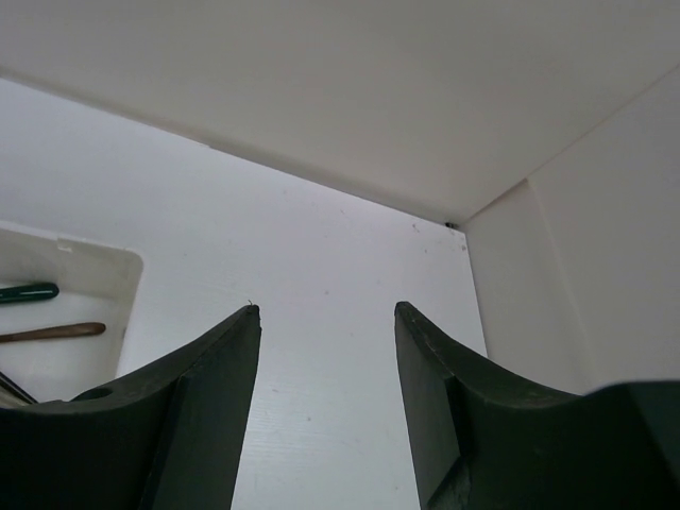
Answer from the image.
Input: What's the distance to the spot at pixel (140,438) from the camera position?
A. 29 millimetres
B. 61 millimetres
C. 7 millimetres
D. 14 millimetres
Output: B. 61 millimetres
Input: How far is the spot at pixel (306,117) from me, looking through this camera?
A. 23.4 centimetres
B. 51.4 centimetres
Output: B. 51.4 centimetres
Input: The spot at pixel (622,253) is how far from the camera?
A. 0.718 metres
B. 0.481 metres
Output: B. 0.481 metres
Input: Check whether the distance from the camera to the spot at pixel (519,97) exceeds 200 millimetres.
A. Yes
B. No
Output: A. Yes
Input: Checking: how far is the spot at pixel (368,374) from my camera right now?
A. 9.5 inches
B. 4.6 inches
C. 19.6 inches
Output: C. 19.6 inches
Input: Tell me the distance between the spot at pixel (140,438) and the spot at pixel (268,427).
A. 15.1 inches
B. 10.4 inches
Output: A. 15.1 inches
